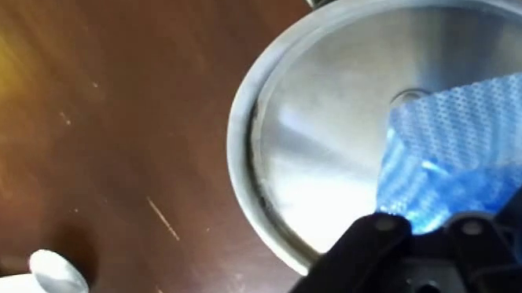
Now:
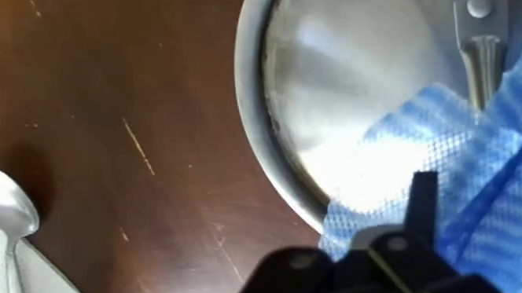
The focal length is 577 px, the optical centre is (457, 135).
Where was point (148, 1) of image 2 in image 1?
[156, 101]
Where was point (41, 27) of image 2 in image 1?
[71, 132]
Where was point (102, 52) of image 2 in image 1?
[123, 146]
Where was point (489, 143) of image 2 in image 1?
hidden
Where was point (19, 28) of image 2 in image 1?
[53, 135]
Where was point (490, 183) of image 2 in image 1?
hidden
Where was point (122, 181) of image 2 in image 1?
[153, 248]
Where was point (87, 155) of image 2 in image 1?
[121, 229]
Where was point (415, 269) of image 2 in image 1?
on the gripper
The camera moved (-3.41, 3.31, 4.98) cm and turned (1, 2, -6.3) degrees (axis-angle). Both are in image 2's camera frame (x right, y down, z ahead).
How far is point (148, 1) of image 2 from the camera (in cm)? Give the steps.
Match in image 1: (156, 101)
Lens distortion: small
Without the rotation = (156, 101) rotated by (-1, -2, 6.3) degrees = (136, 76)
Parallax in y = 76 - 1 = 75 px
Pixels from centre = 76 - 135 = -59 px
Depth = (focal length * move down - pixels from centre * move ahead) / parallax = (577 * 3.31 - (-59) * 4.98) / 75 = (1909.87 - (-293.82)) / 75 = 2203.69 / 75 = 29.4 cm
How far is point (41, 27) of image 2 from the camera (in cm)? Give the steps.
Match in image 1: (71, 132)
Lens distortion: small
Without the rotation = (71, 132) rotated by (-1, -2, 6.3) degrees = (44, 98)
Parallax in y = 98 - 27 = 71 px
Pixels from centre = 98 - 135 = -37 px
Depth = (focal length * move down - pixels from centre * move ahead) / parallax = (577 * 3.31 - (-37) * 4.98) / 71 = (1909.87 - (-184.26)) / 71 = 2094.13 / 71 = 29.5 cm
